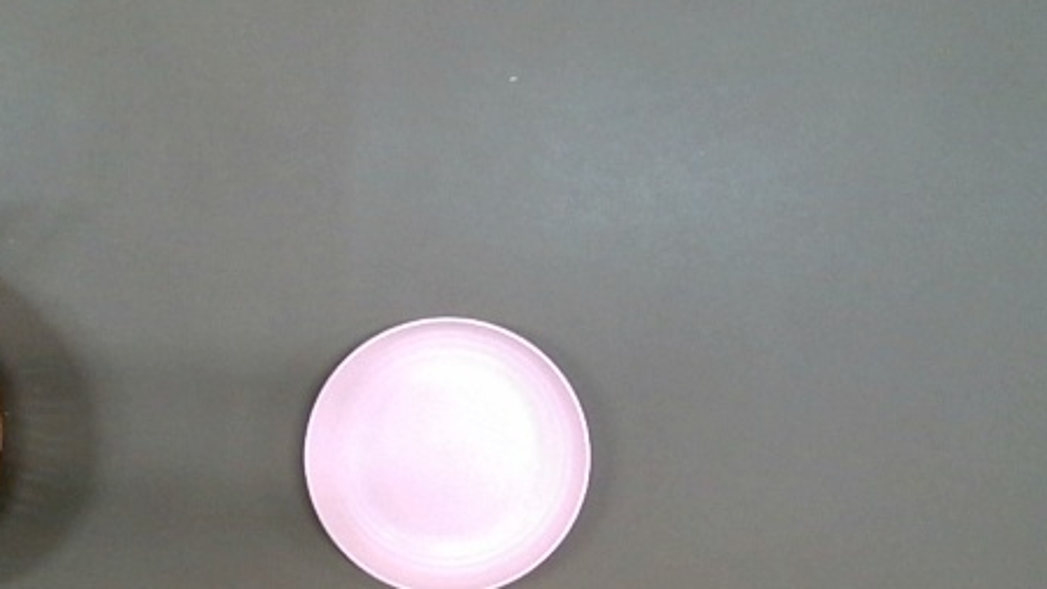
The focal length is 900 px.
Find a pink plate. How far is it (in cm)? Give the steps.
Position in the image: (450, 448)
Edges: (305, 457), (589, 457)
Apparent span = 589 − 305 = 284 px
Actual span ≈ 19.7 cm
Distance from the camera = focal length × actual span ÷ apparent span = 900 × 19.7 ÷ 284 = 62.4 cm
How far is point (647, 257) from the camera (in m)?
0.62
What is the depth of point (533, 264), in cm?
62.3
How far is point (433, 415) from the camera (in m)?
0.63
